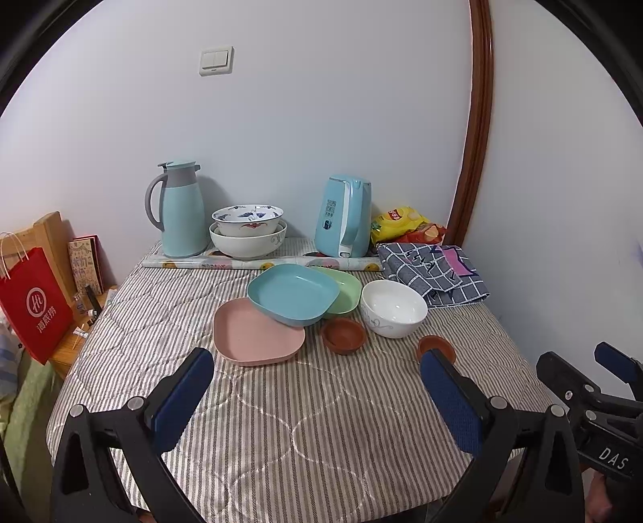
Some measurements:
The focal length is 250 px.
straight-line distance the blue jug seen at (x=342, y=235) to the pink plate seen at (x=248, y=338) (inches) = 12.9
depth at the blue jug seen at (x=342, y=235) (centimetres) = 57.9
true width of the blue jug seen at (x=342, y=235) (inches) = 5.0
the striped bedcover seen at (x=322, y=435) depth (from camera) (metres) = 0.265
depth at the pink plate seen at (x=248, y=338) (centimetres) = 38.3
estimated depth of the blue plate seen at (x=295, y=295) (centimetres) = 43.7
